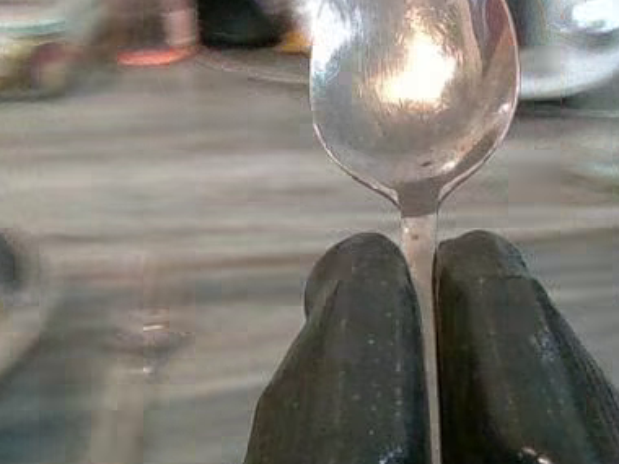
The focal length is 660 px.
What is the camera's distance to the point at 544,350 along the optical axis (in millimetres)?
65

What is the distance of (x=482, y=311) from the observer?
0.234ft

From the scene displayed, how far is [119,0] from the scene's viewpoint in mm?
597

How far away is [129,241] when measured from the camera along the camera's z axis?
32.3 cm

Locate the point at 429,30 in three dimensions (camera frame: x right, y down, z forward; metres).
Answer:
(0.022, -0.036, 0.116)

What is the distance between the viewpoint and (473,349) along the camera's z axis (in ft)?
0.222

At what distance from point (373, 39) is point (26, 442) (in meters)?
0.169

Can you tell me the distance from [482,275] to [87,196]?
330 mm

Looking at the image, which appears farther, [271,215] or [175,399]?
[271,215]

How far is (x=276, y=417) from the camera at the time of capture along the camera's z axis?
0.064 metres

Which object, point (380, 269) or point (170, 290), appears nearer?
point (380, 269)

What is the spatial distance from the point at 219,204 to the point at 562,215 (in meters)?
0.182

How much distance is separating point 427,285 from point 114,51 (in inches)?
22.79

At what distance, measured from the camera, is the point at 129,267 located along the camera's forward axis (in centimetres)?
29.9

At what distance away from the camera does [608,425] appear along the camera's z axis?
0.059m

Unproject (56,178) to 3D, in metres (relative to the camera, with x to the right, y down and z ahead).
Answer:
(-0.150, -0.032, 0.399)

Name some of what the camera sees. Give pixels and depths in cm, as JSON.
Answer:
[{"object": "shiny silver metal spoon", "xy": [414, 43], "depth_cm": 11.6}]

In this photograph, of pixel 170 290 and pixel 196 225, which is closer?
pixel 170 290
